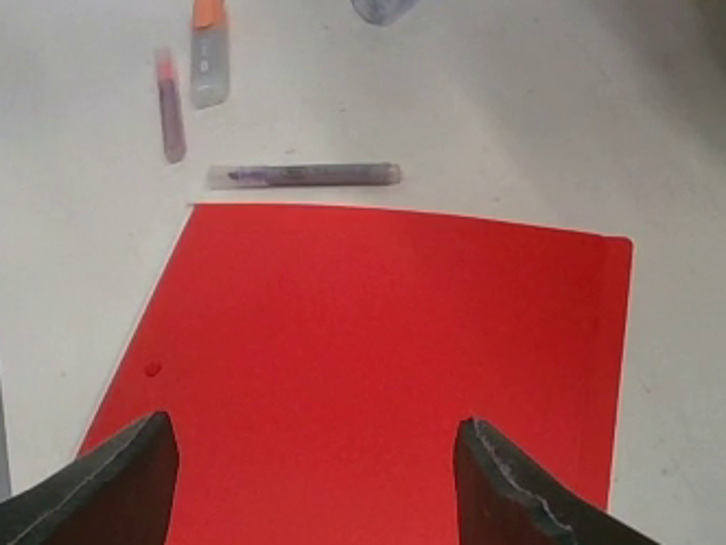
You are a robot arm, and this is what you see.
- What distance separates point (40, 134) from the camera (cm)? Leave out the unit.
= 61.5
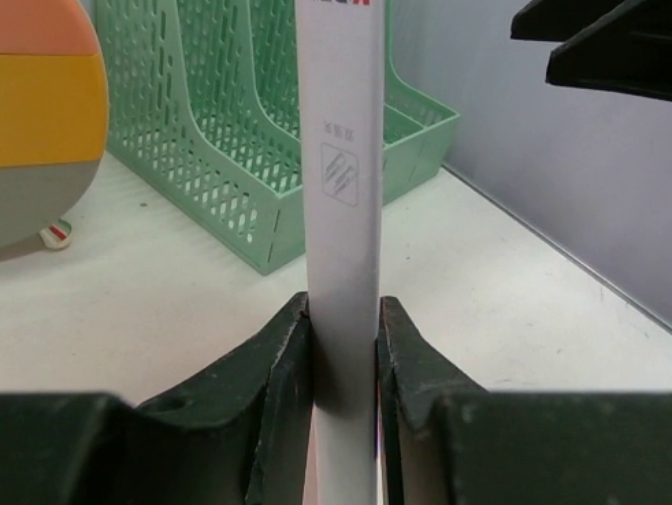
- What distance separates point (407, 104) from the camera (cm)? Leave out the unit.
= 68.6
